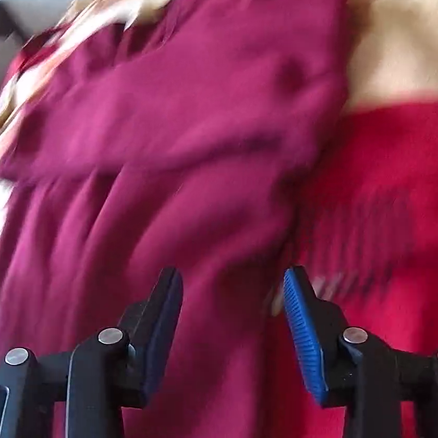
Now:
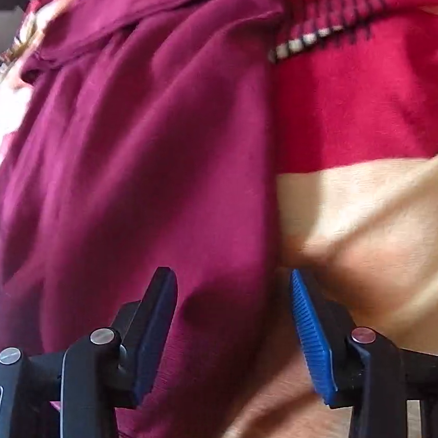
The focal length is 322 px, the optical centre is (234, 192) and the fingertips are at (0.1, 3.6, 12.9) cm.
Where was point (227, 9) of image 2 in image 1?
[221, 213]
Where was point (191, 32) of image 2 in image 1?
[178, 230]
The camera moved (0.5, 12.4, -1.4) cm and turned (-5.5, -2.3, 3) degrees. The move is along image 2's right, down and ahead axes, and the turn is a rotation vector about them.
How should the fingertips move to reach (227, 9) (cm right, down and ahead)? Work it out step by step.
In image 1: (221, 213)
Lens distortion: too large to triangulate
Depth by eye ≈ 20.1 cm
Right of the camera ≈ -0.5 cm
Down from the camera ≈ -12.9 cm
From the fingertips = (right, down, depth) − fingertips = (-0.5, -12.9, 20.1) − (0.1, 3.6, 12.9) = (-0.6, -16.5, 7.2) cm
Between the fingers? no
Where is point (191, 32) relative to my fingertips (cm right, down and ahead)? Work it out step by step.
In image 1: (178, 230)
Lens distortion: too large to triangulate
Depth by eye ≈ 21.3 cm
Right of the camera ≈ -3.2 cm
Down from the camera ≈ -11.7 cm
From the fingertips = (right, down, depth) − fingertips = (-3.2, -11.7, 21.3) − (0.1, 3.6, 12.9) = (-3.3, -15.3, 8.4) cm
Between the fingers? no
